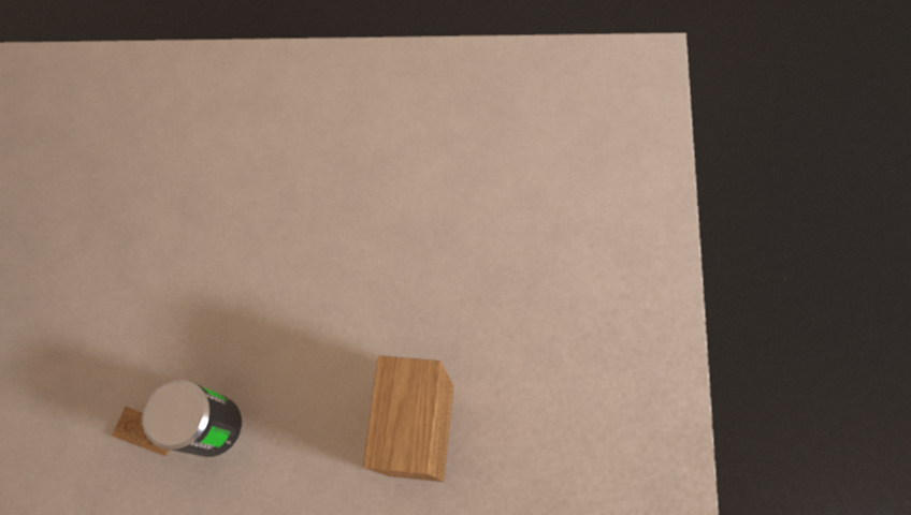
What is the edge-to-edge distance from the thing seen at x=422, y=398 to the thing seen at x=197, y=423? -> 18.4 cm
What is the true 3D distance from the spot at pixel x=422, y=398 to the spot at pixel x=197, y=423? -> 25.2 cm
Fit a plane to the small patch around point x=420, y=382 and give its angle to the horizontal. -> 0°
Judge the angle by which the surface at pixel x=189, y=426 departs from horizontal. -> 0°
